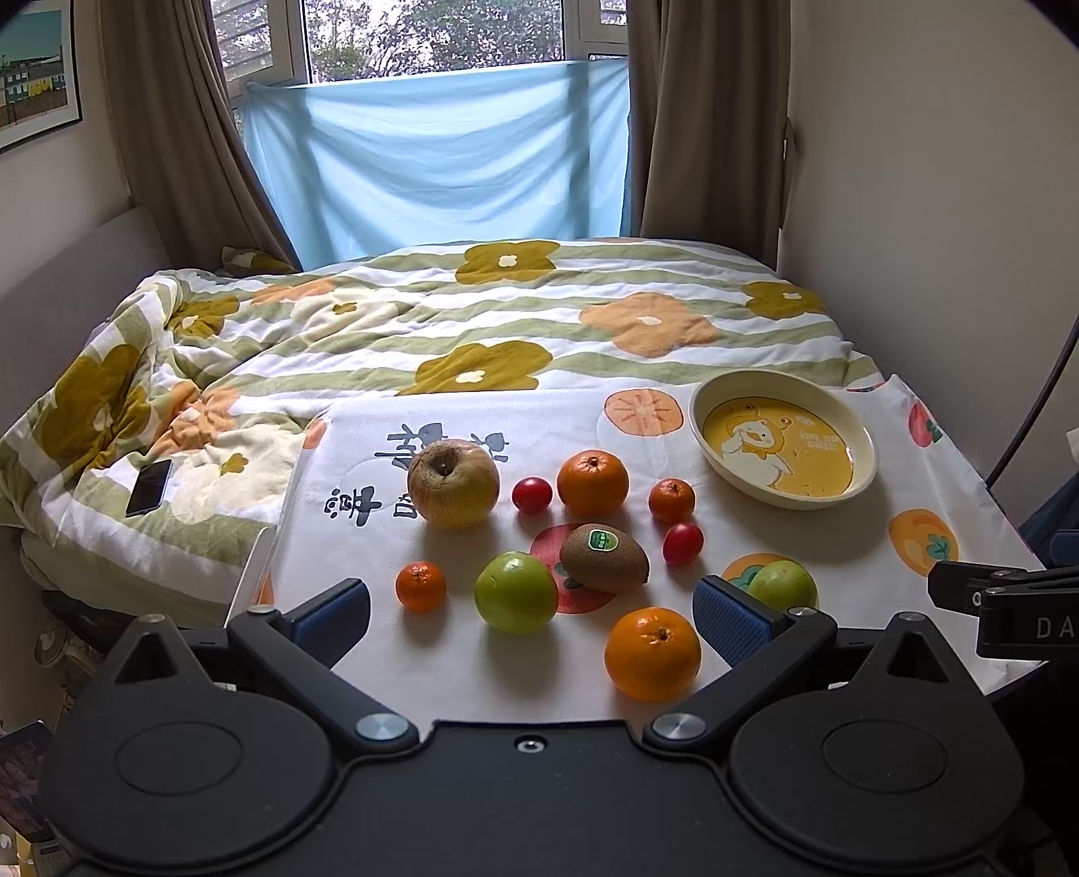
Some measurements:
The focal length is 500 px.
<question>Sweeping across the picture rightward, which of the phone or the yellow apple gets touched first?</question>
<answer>the phone</answer>
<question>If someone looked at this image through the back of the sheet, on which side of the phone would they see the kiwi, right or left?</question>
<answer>left</answer>
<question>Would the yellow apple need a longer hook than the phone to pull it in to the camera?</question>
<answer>no</answer>
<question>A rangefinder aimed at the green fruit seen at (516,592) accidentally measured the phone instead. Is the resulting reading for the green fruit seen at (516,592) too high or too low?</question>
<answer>too high</answer>
